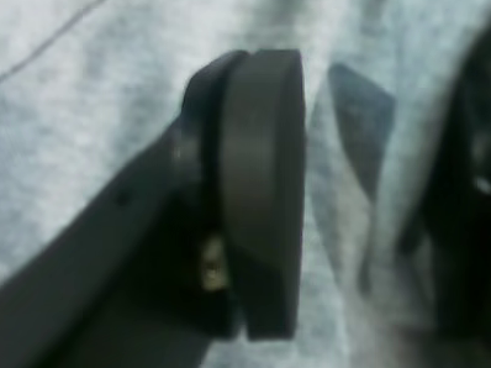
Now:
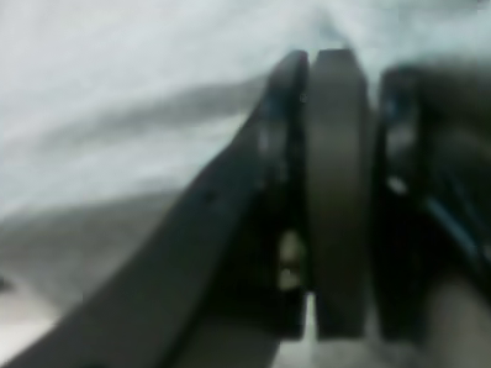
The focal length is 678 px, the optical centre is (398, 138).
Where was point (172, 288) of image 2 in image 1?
on the gripper
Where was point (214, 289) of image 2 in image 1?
on the gripper
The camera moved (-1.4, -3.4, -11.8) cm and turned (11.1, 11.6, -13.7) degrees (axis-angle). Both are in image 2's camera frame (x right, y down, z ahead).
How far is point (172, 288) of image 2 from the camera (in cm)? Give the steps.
Match in image 1: it moves with the camera, so can't triangulate
Depth ≈ 6.9 cm
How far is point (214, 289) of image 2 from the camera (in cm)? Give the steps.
Match in image 1: it moves with the camera, so can't triangulate
Depth ≈ 7.0 cm
